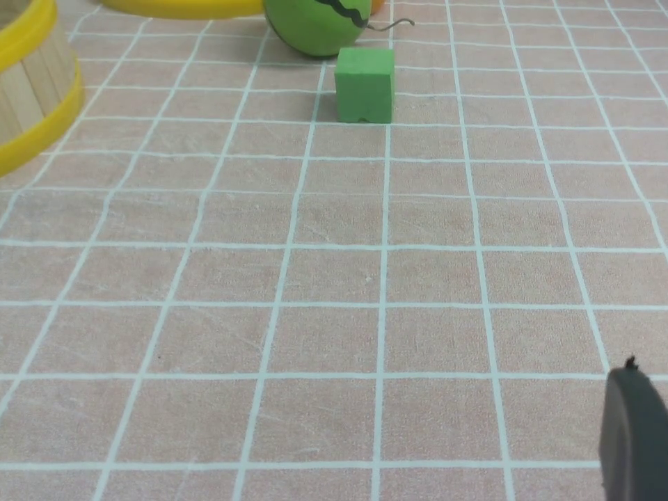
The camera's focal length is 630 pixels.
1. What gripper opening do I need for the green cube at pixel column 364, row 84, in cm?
About 3.6 cm.
